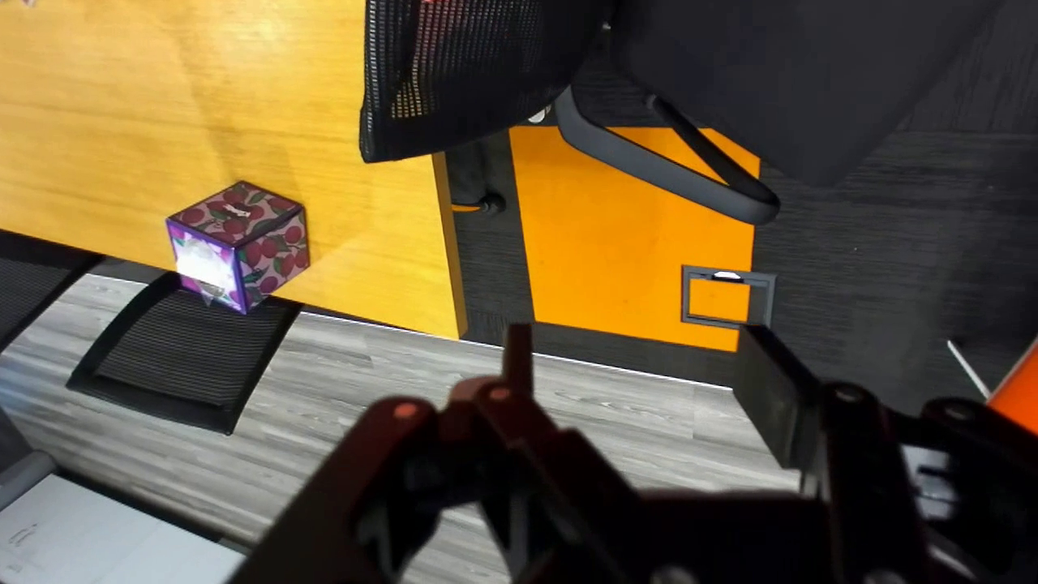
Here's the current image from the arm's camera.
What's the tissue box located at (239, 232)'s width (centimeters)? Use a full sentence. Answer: In reality, the tissue box located at (239, 232) is 18.4 cm wide.
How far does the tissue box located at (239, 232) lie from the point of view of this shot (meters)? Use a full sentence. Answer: Relative to the camera, the tissue box located at (239, 232) sits at a depth of 0.767 m.
